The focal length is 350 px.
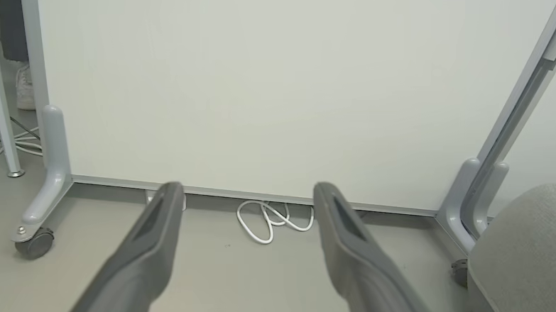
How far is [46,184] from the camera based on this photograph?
27.54 inches

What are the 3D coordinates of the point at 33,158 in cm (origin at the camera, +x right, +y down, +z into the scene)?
(-67.4, 0.6, 90.7)

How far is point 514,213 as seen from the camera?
601 mm

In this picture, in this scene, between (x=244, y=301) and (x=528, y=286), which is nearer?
(x=528, y=286)

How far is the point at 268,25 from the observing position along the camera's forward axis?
641 mm

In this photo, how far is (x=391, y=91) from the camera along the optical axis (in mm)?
729

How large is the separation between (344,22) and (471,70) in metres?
0.287

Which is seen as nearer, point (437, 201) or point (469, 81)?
point (469, 81)

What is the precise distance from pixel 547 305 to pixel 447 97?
423 millimetres

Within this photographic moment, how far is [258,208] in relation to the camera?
89.1cm

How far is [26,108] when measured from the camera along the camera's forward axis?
45.14 inches

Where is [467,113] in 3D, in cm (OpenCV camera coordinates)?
(41.1, -9.1, 77.0)

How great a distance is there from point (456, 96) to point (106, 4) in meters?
0.709

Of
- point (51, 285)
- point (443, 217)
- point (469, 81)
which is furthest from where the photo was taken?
point (443, 217)

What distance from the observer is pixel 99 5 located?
0.595 metres

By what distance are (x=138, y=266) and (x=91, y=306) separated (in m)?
0.013

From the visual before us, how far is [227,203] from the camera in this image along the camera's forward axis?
891 millimetres

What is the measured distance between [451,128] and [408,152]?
4.03 inches

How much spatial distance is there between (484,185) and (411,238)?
8.62 inches

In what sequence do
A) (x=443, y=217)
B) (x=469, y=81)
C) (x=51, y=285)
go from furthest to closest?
(x=443, y=217), (x=469, y=81), (x=51, y=285)

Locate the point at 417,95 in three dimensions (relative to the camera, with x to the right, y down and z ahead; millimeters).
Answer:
(289, -126, 738)

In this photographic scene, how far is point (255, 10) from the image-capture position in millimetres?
627

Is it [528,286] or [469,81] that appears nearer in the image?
[528,286]
